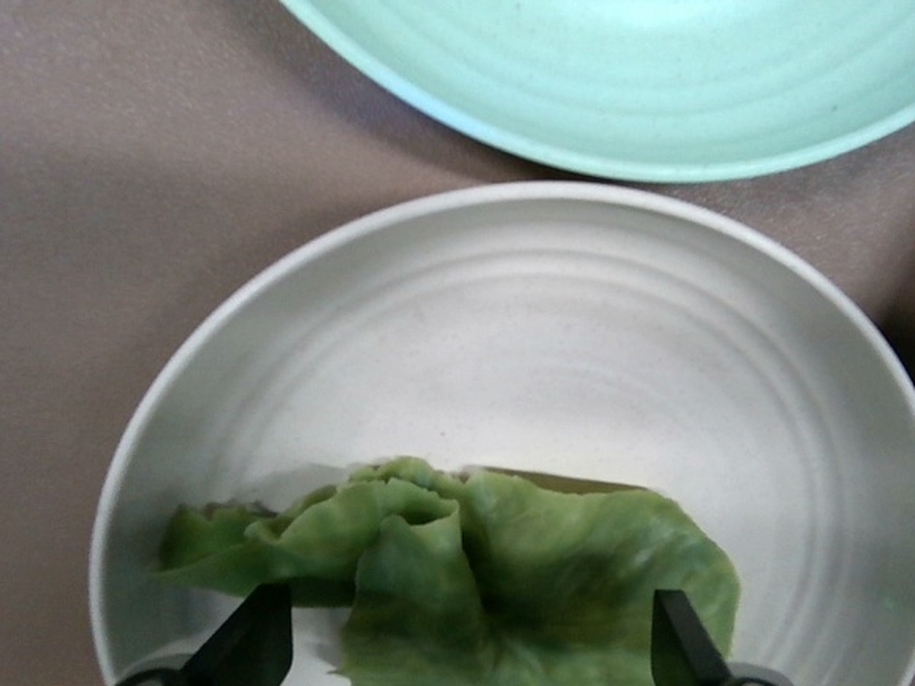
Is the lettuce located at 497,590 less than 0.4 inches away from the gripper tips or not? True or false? false
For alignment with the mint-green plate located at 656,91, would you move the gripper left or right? right
